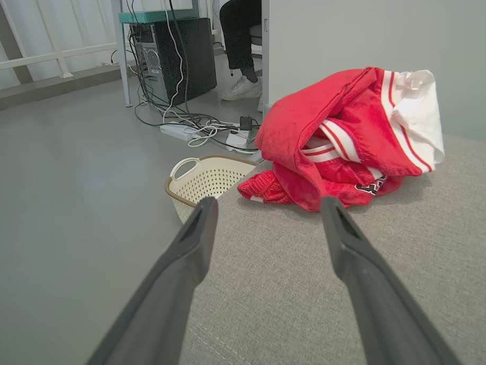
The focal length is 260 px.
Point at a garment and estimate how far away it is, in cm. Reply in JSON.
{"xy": [350, 137], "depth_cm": 25.2}
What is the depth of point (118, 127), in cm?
117.0
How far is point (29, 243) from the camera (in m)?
0.61
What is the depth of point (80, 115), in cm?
128.1
